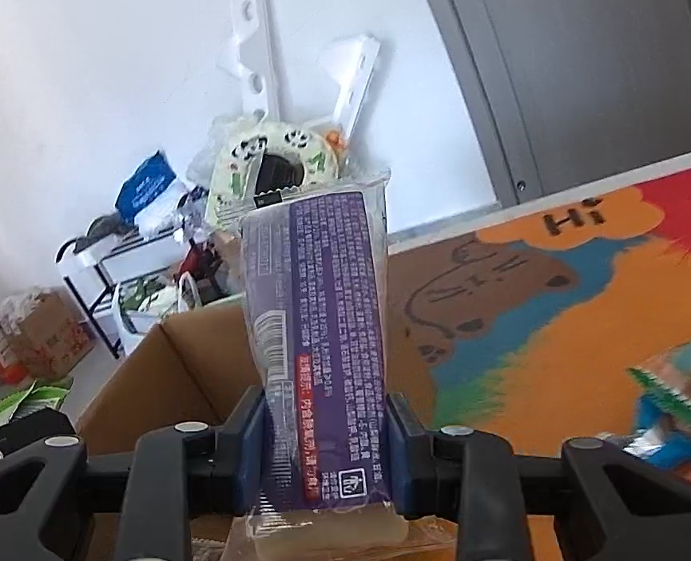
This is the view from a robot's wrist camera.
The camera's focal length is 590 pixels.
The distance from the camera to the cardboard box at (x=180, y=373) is 358 millimetres.
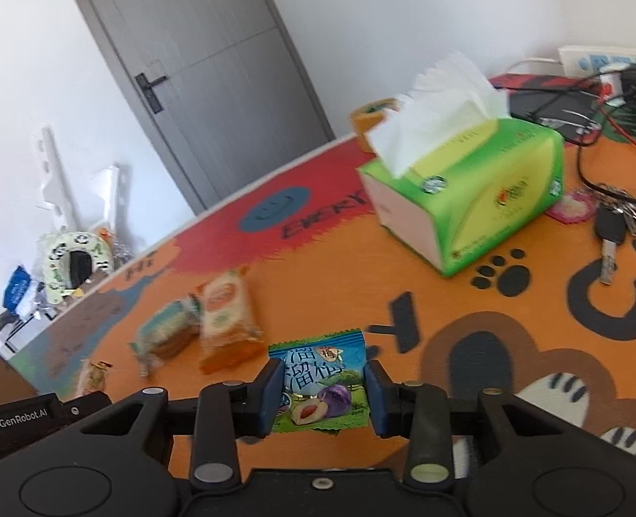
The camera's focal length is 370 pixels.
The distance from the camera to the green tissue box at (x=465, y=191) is 200 millimetres.
